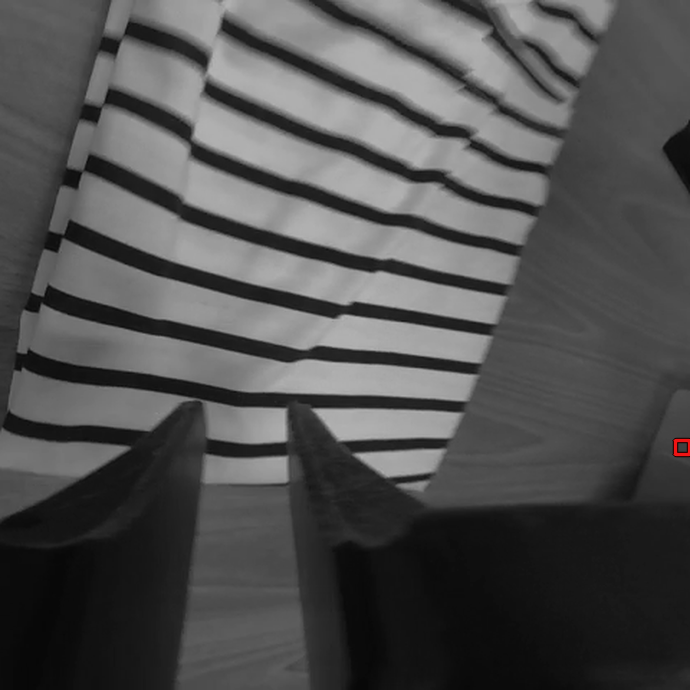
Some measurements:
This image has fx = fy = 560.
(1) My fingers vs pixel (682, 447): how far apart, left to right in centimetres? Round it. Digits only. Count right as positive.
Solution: 31
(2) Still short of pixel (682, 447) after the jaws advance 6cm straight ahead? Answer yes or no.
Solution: yes
